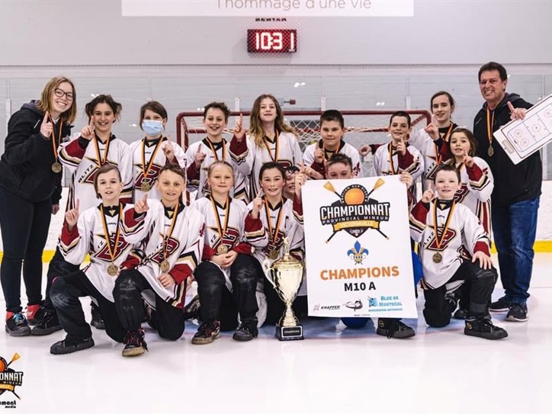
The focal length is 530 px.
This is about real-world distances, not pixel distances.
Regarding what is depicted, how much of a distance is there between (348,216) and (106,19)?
599 centimetres

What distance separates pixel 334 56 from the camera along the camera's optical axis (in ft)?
25.4

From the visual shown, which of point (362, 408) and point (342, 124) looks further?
point (342, 124)

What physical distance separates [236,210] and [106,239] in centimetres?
78

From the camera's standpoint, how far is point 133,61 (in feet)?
24.8

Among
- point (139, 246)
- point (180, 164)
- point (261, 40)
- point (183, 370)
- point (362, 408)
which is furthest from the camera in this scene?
point (261, 40)

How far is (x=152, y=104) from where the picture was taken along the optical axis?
141 inches

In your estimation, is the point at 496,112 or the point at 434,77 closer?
the point at 496,112

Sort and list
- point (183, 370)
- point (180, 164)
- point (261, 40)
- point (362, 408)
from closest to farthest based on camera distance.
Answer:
point (362, 408)
point (183, 370)
point (180, 164)
point (261, 40)

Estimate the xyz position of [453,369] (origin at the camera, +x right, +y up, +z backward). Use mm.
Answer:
(807, -739, -2427)

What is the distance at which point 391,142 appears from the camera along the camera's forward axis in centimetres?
396

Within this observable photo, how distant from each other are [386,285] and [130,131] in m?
5.36

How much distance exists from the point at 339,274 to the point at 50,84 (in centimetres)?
206

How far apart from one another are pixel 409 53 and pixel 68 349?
6.55 meters

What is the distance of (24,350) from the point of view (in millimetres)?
2884

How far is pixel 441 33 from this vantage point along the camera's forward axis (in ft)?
25.5

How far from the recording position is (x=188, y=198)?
11.1 feet

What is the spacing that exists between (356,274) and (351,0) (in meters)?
5.78

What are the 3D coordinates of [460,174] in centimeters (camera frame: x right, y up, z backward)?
(125, 22, -359)

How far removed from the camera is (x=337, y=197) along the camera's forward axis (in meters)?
3.08

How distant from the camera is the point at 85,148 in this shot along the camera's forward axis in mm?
3286

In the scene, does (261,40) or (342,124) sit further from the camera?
(261,40)

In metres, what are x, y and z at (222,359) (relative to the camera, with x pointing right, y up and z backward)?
(-0.27, -0.75, -2.64)
